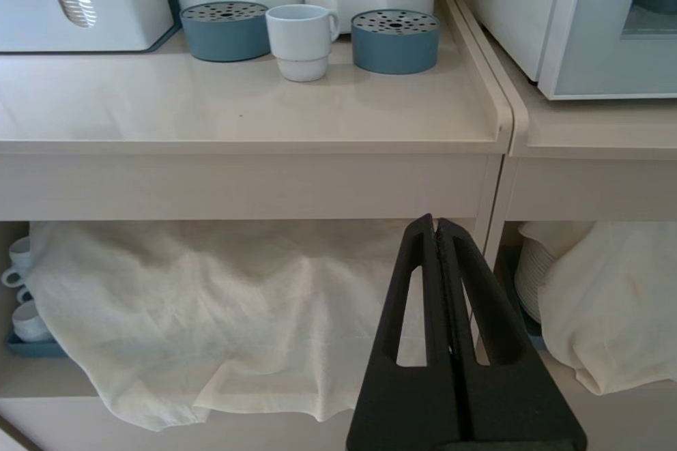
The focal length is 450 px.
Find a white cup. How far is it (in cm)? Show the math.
Location: (31, 329)
Edge pixels: (19, 306), (37, 342)
Span in pixels = √((37 − 19)² + (342 − 306)²) = 40 px
True span ≈ 7.1 cm
Depth = focal length × true span / span in pixels = 450 × 7.1 / 40 = 79.9 cm
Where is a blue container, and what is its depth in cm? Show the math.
Location: (394, 35)
Edge pixels: (352, 41), (438, 41)
Span in pixels = 438 − 352 = 86 px
True span ≈ 11.0 cm
Depth = focal length × true span / span in pixels = 450 × 11.0 / 86 = 57.6 cm
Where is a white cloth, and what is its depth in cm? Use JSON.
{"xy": [209, 314], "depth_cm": 74.2}
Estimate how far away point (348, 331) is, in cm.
74.9
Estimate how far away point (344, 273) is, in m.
0.72
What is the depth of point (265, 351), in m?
0.76
